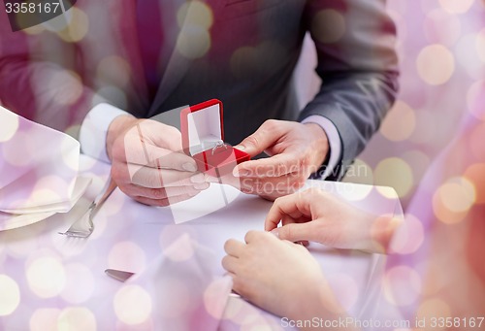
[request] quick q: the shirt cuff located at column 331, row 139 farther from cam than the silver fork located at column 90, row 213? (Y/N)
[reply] Y
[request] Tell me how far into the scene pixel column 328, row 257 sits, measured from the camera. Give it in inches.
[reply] Approximately 33.1 inches.
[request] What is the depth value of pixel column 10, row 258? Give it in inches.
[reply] Roughly 33.6 inches.
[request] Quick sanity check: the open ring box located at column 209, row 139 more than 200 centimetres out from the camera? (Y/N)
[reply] N
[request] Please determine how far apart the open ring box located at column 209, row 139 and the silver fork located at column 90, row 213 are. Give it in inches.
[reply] I get 6.4 inches.
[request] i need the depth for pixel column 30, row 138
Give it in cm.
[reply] Somewhere near 93.0 centimetres.
